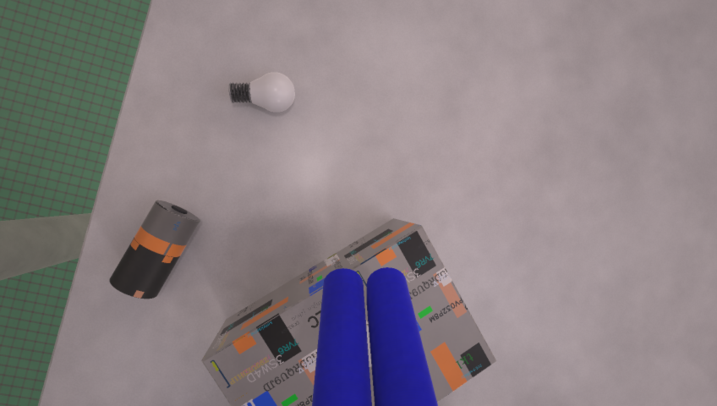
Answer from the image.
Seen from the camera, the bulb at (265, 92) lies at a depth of 20.4 centimetres.
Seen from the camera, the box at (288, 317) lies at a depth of 17.3 centimetres.
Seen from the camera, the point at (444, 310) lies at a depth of 18.6 centimetres.
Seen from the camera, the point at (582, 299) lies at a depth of 26.5 centimetres.
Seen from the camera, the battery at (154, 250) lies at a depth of 19.2 centimetres.
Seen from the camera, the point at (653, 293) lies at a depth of 27.5 centimetres.
